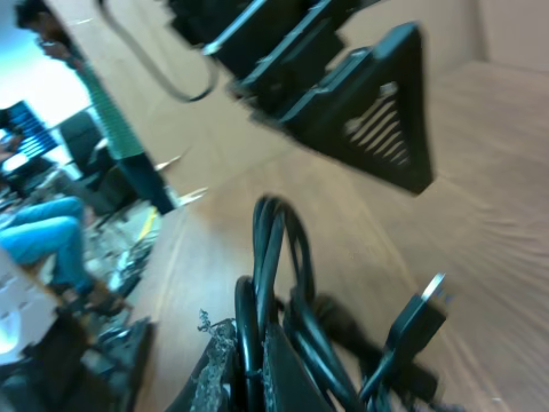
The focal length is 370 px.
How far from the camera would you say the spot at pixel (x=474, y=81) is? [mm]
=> 747 millimeters
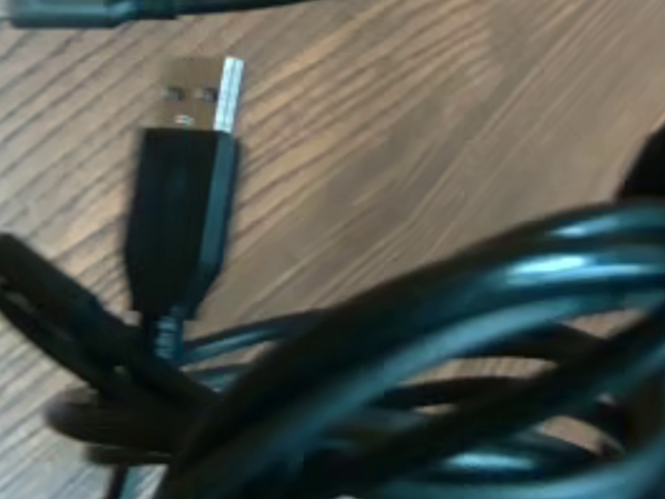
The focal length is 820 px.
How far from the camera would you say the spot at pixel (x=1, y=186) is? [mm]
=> 270 millimeters
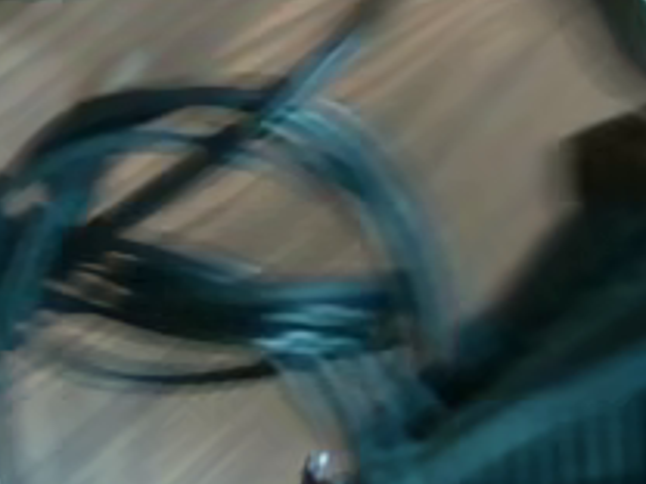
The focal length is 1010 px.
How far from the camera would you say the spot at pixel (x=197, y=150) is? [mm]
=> 339 millimeters
